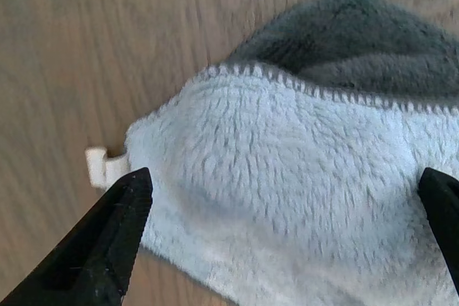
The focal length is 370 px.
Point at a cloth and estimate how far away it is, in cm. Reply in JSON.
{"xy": [290, 216], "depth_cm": 11.1}
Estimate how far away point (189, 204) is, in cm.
12.2
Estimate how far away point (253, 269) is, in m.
0.164
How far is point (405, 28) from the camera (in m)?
0.129
